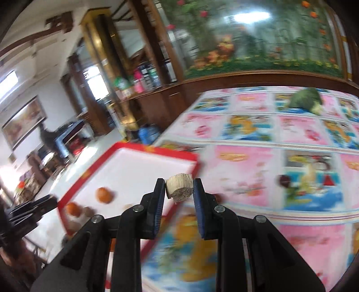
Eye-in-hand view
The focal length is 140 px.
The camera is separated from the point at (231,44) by 0.90 m.
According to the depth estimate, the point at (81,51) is 2.11 m from the camera.
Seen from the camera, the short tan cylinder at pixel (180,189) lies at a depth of 0.11 m.
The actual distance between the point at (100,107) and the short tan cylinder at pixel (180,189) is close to 3.94 m.
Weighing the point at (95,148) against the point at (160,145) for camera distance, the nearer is the point at (160,145).
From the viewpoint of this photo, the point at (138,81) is 1.61 m away.
